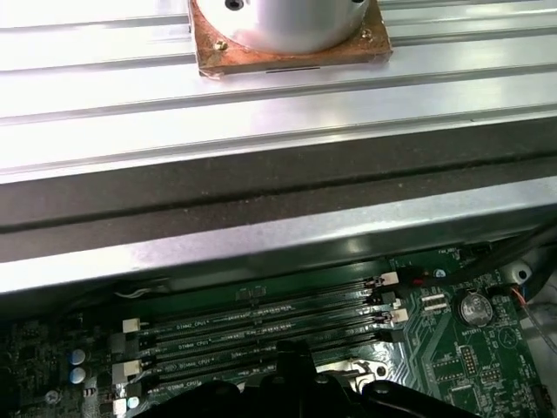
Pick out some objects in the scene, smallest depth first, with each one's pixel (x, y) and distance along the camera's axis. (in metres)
green circuit board: [465, 346]; 0.204 m
silver metal cylinder: [289, 27]; 0.246 m
copper square plate: [218, 56]; 0.262 m

